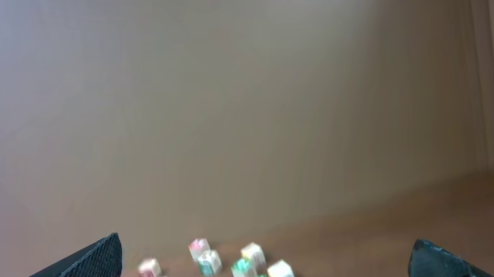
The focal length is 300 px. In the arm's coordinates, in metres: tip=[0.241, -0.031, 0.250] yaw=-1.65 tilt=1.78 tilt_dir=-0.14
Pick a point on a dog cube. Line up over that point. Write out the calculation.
Dog cube: at (280, 272)
Where the gripper would land: below the image
Offset right in the image ≈ -0.045 m
Offset up in the image ≈ 0.322 m
Image right, in the arm's axes = (cos(yaw), sin(yaw)) = (cos(-1.65), sin(-1.65)) = (-0.079, -0.997)
Image up, in the arm's axes = (-sin(yaw), cos(yaw)) = (0.997, -0.079)
Move = offset right × image right + offset up × image up = -0.045 × (-0.079, -0.997) + 0.322 × (0.997, -0.079) = (0.325, 0.019) m
Goal = tip + move = (0.241, -0.031) + (0.325, 0.019) = (0.566, -0.012) m
Distance to move = √(0.325² + 0.019²) = 0.326 m
Lined up before moving (within 0.02 m)? 0.326 ≥ 0.02, so no
